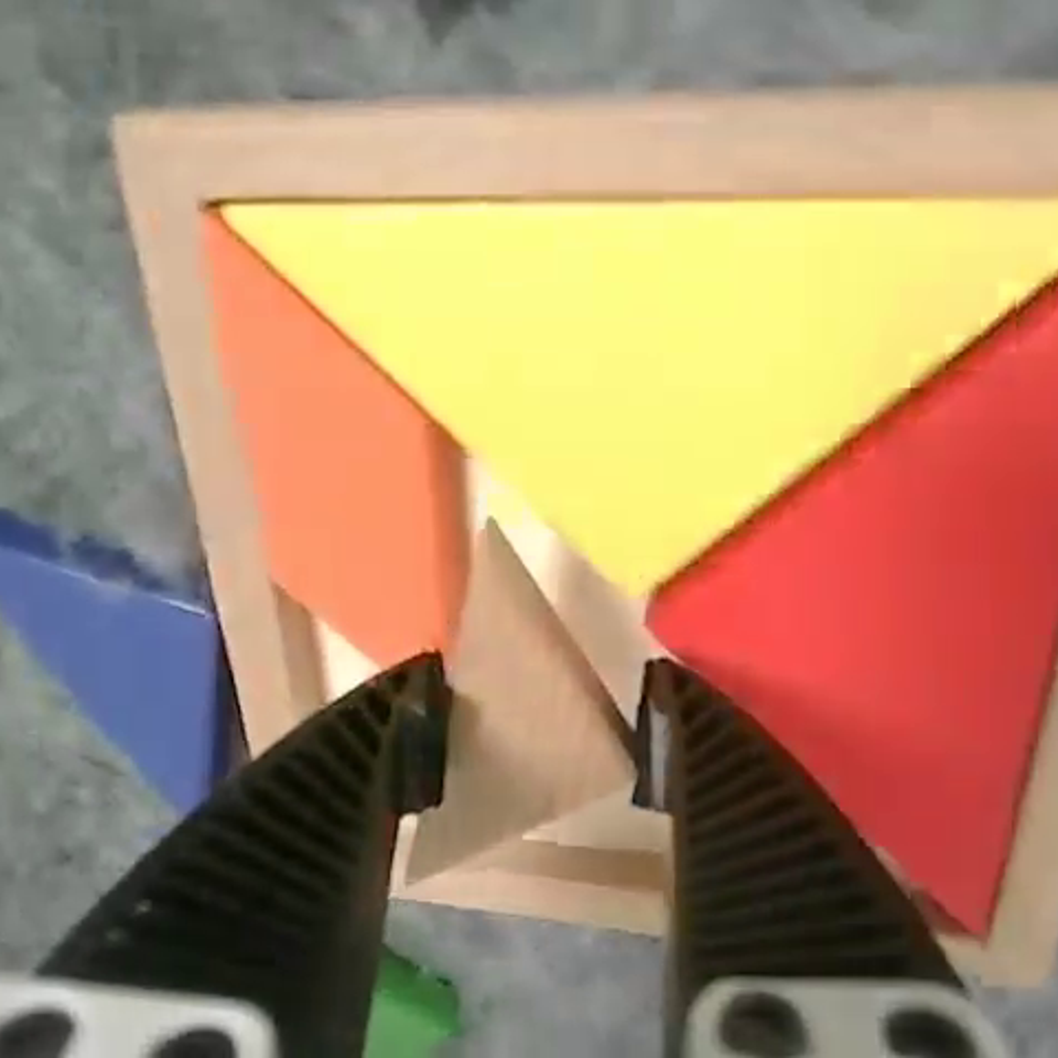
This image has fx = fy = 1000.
> Horizontally in the camera view, the space between the yellow triangle at column 677, row 353 and the red triangle at column 922, row 618 lies on which side of the red triangle at column 922, row 618, right or left?
left
> From the camera's view, is the claim 'the red triangle at column 922, row 618 is not right of the violet-blue triangle at column 84, row 631' mistaken?
yes
> From the camera's view, which of the two is not the leftmost: the violet-blue triangle at column 84, row 631 or the yellow triangle at column 677, row 353?
the yellow triangle
> Sweeping a ruler's edge top-to-bottom across the picture, which object does it meet first, the red triangle at column 922, row 618 or the yellow triangle at column 677, row 353?
the yellow triangle
